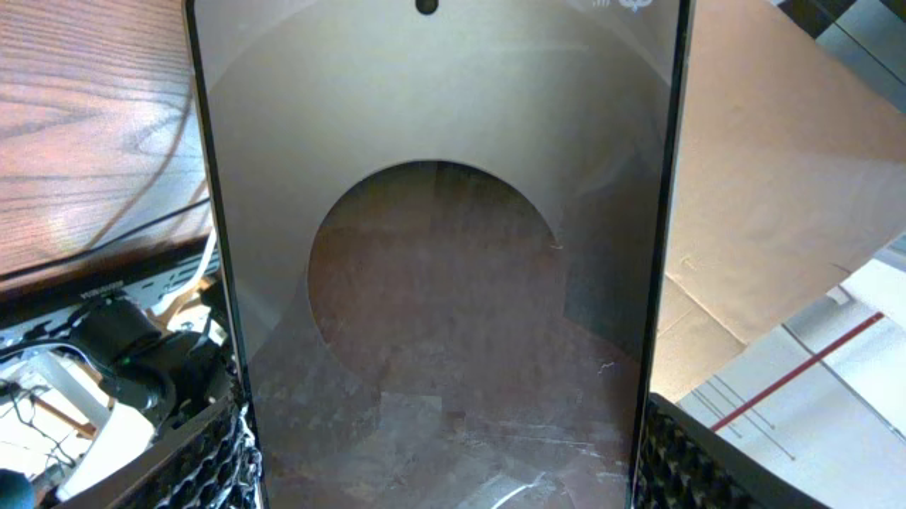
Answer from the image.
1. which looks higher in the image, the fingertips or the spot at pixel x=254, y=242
The spot at pixel x=254, y=242.
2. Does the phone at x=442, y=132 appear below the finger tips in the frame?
No.
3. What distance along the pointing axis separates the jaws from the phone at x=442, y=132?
0.7 cm.
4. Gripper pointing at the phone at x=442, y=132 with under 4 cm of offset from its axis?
No.
